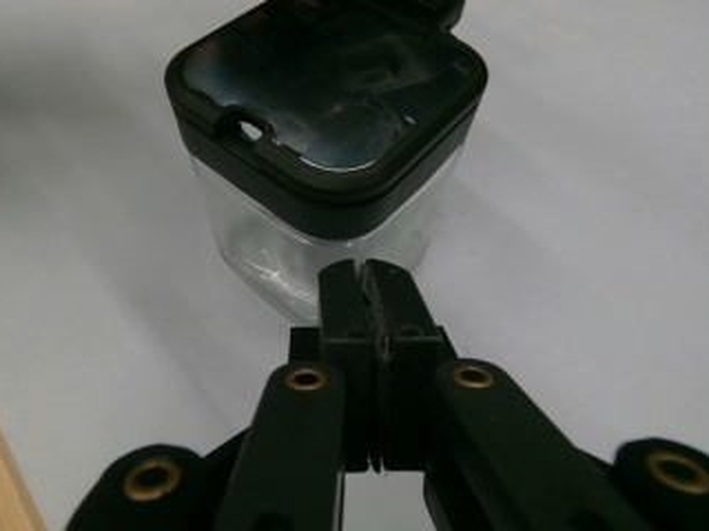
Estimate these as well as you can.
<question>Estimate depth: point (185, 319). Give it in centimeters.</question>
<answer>18.4</answer>
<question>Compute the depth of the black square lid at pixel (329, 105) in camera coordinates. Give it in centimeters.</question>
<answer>12.5</answer>
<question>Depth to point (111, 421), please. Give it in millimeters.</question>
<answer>162</answer>
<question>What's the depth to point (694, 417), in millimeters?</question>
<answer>178</answer>
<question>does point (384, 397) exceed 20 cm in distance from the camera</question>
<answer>no</answer>
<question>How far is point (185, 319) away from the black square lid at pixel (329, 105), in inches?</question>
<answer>4.1</answer>
